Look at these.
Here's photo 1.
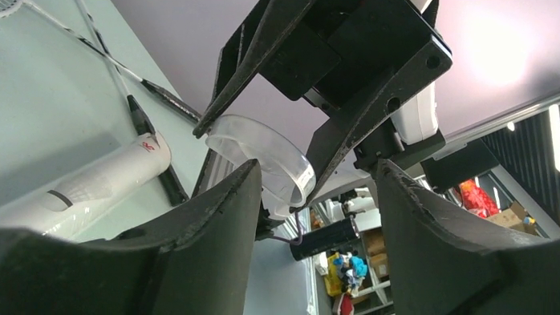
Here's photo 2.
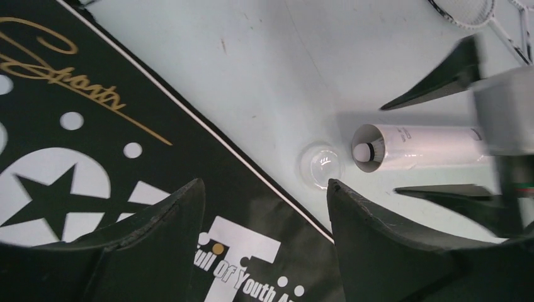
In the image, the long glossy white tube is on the right.
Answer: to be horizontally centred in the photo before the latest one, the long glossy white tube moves right.
